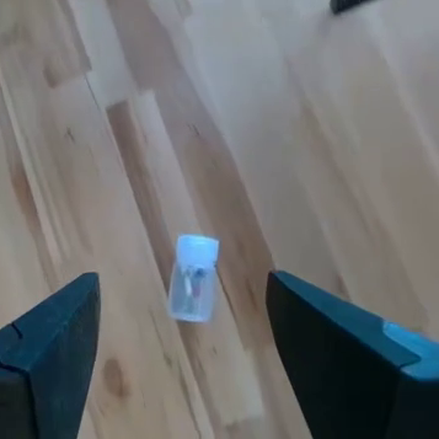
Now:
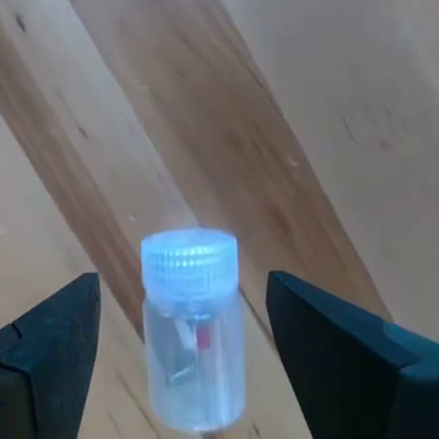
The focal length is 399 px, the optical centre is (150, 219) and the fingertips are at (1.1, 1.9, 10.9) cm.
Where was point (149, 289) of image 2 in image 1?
[178, 256]
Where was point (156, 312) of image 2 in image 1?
[179, 270]
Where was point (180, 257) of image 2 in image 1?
[193, 244]
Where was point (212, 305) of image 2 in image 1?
[202, 271]
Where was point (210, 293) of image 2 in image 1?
[202, 264]
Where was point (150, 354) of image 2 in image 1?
[170, 298]
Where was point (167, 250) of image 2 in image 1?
[189, 241]
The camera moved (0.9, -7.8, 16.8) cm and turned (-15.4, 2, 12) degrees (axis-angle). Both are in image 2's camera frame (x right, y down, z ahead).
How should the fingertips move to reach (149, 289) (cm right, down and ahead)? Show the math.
Same point in image 1: (178, 256)
Lens distortion: small
Corrected for the turn = (178, 256) rotated by (15.4, -2, -12) degrees = (160, 143)
Parallax in y = 143 - 289 = -146 px
Pixels from centre = 143 - 219 = -76 px
Depth = (focal length * move down - pixels from centre * move ahead) / parallax = (399 * (-7.8) - (-76) * 16.8) / (-146) = (-3112.2 - (-1276.8)) / (-146) = -1835.4 / (-146) = 12.6 cm
Right of the camera = (x - centre x) * depth / focal length = (149 - 150) * 12.6 / 399 = 0.0 cm
Down from the camera = (y - centre y) * depth / focal length = (289 - 219) * 12.6 / 399 = 2.2 cm
From the fingertips = (right, down, depth) - fingertips = (0.0, 2.2, 12.6) - (1.1, 1.9, 10.9) = (-1.1, 0.3, 1.7) cm
If I closed now, would that point be between the fingertips? maybe
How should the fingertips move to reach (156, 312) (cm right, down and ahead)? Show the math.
Same point in image 1: (179, 270)
Lens distortion: small
Corrected for the turn = (179, 270) rotated by (15.4, -2, -12) degrees = (164, 157)
Parallax in y = 157 - 312 = -155 px
Pixels from centre = 157 - 219 = -62 px
Depth = (focal length * move down - pixels from centre * move ahead) / parallax = (399 * (-7.8) - (-62) * 16.8) / (-155) = (-3112.2 - (-1041.6)) / (-155) = -2070.6 / (-155) = 13.4 cm
Right of the camera = (x - centre x) * depth / focal length = (156 - 150) * 13.4 / 399 = 0.2 cm
Down from the camera = (y - centre y) * depth / focal length = (312 - 219) * 13.4 / 399 = 3.1 cm
From the fingertips = (right, down, depth) - fingertips = (0.2, 3.1, 13.4) - (1.1, 1.9, 10.9) = (-0.9, 1.2, 2.5) cm
If I closed now, would that point be between the fingertips? no
